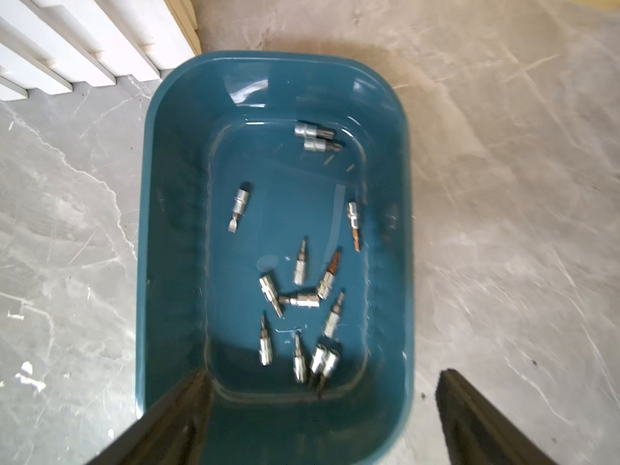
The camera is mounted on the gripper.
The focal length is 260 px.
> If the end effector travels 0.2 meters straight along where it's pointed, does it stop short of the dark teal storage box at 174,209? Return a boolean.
false
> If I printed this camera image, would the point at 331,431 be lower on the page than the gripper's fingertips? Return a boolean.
True.
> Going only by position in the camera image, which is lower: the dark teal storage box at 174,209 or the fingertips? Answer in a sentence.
The fingertips are lower in the camera image.
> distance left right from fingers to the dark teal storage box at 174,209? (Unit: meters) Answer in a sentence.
The arm's lateral step to align the jaws with the dark teal storage box at 174,209 is 0.107 meters left.
